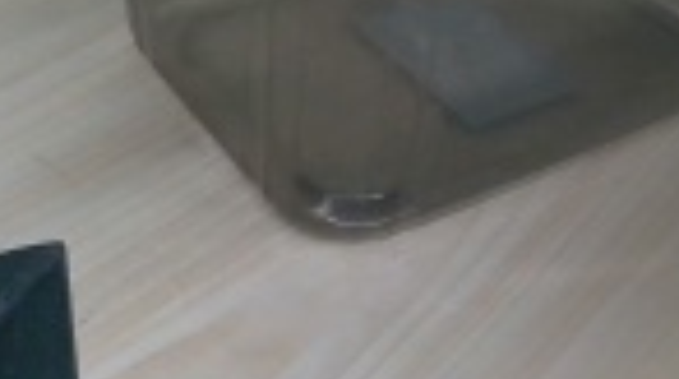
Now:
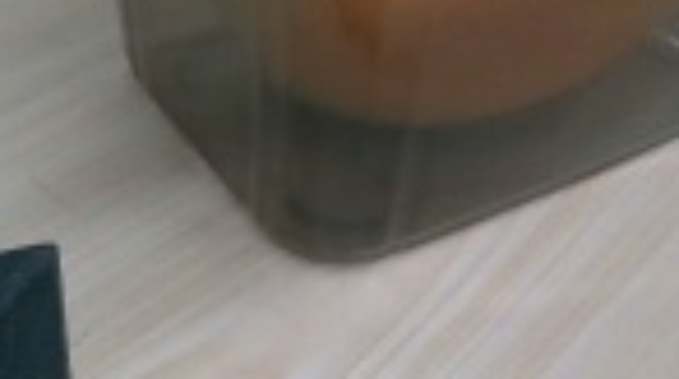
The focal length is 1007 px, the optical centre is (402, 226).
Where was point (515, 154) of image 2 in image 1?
[530, 130]
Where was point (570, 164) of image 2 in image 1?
[585, 140]
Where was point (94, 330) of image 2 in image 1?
[100, 309]
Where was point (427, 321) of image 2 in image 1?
[441, 300]
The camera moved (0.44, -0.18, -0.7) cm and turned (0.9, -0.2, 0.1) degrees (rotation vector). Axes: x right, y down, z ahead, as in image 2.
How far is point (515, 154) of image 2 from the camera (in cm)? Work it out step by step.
Match in image 1: (530, 130)
Lens distortion: small
Without the rotation = (530, 130) rotated by (-0.9, 0.2, -0.1) degrees = (533, 146)
Disparity in x = 533 - 515 = 18 px
Pixels from centre = 533 - 402 = 131 px
Depth = (focal length * move right - pixels from centre * move ahead) / disparity = (1007 * 0.44 - 131 * (-0.7)) / 18 = (443.08 - (-91.7)) / 18 = 534.78 / 18 = 29.7 cm
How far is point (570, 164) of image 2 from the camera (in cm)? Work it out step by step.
Match in image 1: (585, 140)
Lens distortion: small
Without the rotation = (585, 140) rotated by (-0.9, 0.2, -0.1) degrees = (588, 156)
Disparity in x = 588 - 570 = 18 px
Pixels from centre = 588 - 402 = 186 px
Depth = (focal length * move right - pixels from centre * move ahead) / disparity = (1007 * 0.44 - 186 * (-0.7)) / 18 = (443.08 - (-130.2)) / 18 = 573.28 / 18 = 31.8 cm
